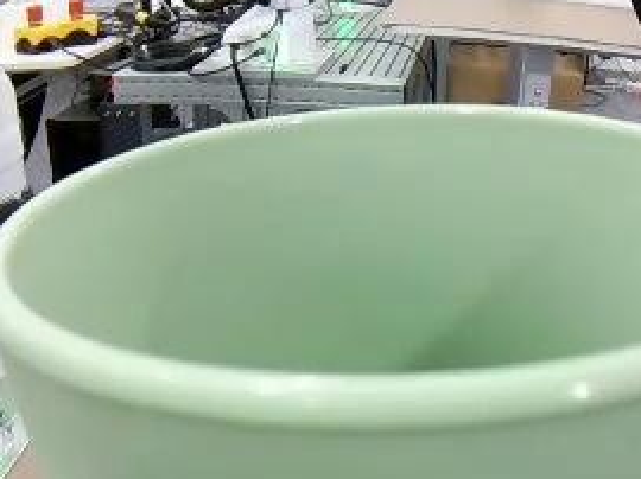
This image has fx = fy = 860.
20 cm: is the spot at (108, 333) farther than that from the camera?
1: Yes 2: No
Answer:
2
7 cm: is the spot at (414, 124) farther than that from the camera?
1: Yes 2: No
Answer:
1
5.7 cm: is the spot at (293, 283) farther than that from the camera?
1: No 2: Yes
Answer:
2
4 cm: is the spot at (566, 416) farther than that from the camera?
1: No 2: Yes
Answer:
2
9.4 cm: is the spot at (198, 416) farther than that from the camera?
1: Yes 2: No
Answer:
2
430 cm: is the spot at (326, 62) farther than that from the camera?
1: Yes 2: No
Answer:
2
How far does the camera sit from the spot at (338, 269)?
1: 5.8 cm 2: 12.4 cm
Answer:
2
